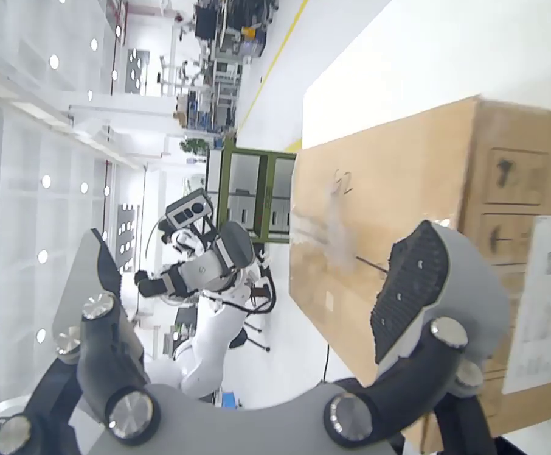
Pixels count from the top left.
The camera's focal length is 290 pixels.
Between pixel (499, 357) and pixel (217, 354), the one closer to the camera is pixel (499, 357).
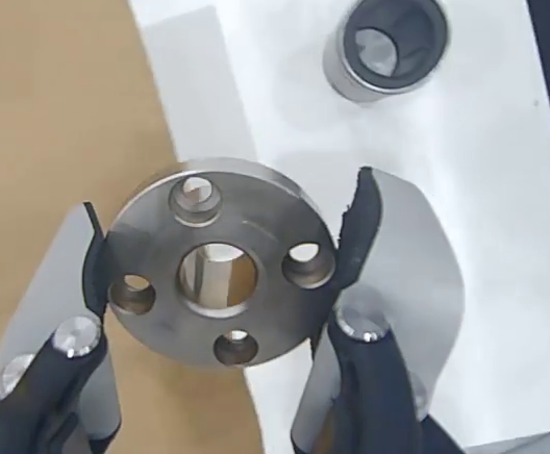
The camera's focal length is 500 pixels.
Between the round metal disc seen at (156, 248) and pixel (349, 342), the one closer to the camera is pixel (349, 342).
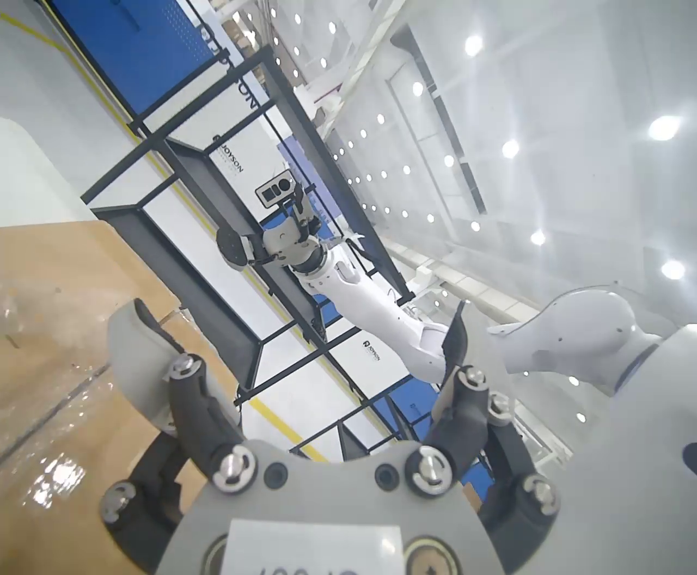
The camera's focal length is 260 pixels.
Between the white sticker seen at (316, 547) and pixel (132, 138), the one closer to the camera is the white sticker seen at (316, 547).
